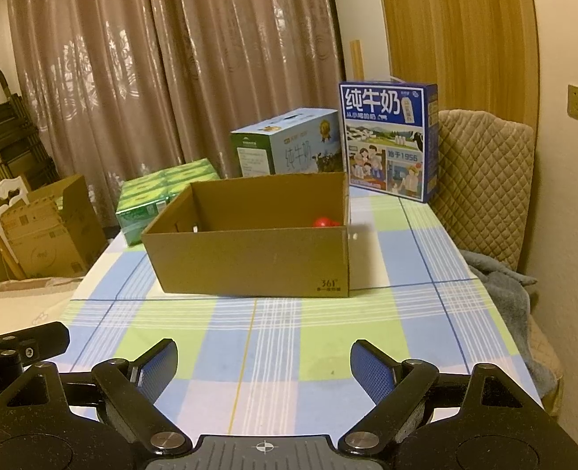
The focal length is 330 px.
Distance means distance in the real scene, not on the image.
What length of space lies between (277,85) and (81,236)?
3.774ft

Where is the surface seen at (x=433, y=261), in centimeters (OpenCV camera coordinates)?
(26.4, 4.4, 56.4)

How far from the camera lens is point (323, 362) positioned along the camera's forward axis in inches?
16.13

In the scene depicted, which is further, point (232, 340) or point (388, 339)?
point (232, 340)

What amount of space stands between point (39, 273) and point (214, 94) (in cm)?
123.0

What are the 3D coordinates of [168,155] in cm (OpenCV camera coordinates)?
(-66.5, -45.7, 173.7)

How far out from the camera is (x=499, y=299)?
738 mm

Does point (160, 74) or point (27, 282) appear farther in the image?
point (160, 74)

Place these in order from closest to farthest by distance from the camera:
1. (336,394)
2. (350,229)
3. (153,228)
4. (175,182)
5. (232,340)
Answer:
(336,394) < (232,340) < (153,228) < (350,229) < (175,182)

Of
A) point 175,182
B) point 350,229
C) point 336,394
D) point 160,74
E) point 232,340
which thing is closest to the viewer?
point 336,394

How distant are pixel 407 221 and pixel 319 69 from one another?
1156 millimetres

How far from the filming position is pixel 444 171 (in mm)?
812

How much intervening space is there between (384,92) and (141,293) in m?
0.669

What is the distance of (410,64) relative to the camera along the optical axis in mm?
741

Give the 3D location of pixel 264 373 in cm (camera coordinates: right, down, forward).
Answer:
(-3.0, 17.9, 40.4)

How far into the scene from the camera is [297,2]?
133.1cm

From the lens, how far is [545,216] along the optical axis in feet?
2.651

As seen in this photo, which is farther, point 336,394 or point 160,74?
point 160,74

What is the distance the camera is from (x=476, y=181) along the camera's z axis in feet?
2.713

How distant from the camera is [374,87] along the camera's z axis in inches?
27.39

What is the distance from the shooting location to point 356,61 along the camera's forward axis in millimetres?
1101

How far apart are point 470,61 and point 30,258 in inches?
72.08

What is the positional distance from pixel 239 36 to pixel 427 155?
46.98 inches
